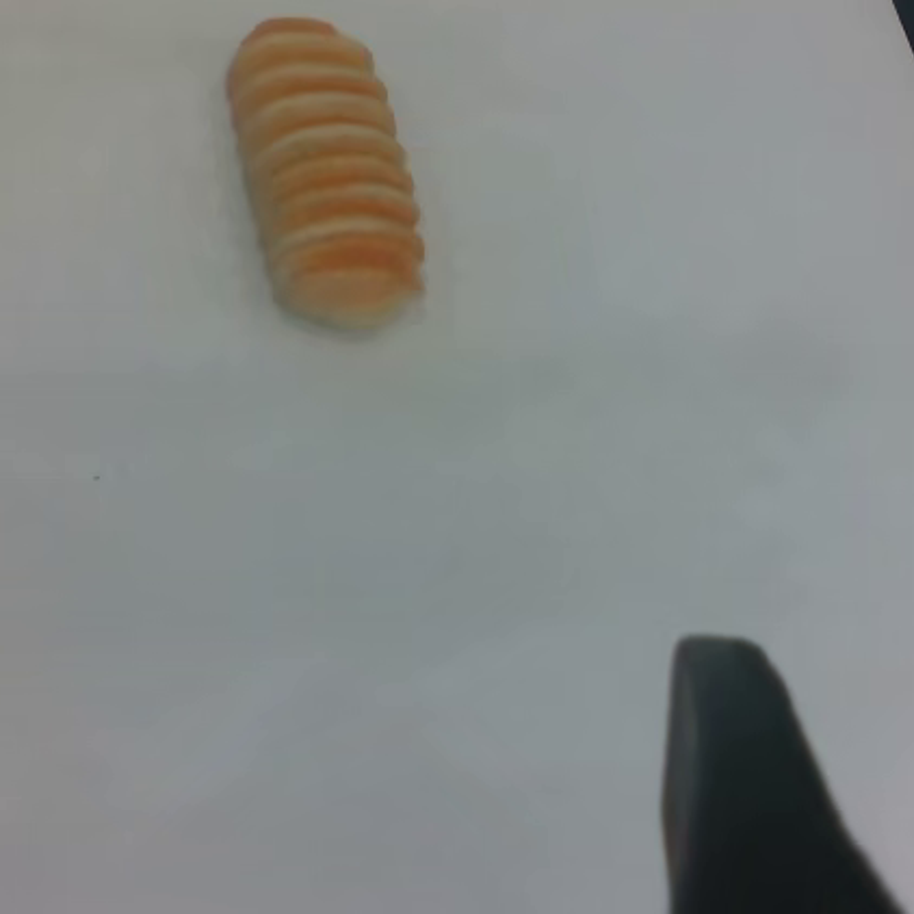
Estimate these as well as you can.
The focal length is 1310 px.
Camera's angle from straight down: 29°
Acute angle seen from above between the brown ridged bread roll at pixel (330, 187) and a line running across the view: 76°
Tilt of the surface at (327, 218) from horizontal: 7°
